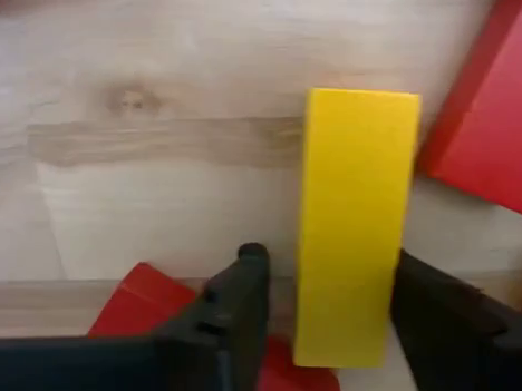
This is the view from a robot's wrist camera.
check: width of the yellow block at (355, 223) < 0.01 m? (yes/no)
No.
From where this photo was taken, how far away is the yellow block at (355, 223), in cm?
Close to 8.3 cm.
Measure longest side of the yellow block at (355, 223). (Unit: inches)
It measures roughly 2.6 in.
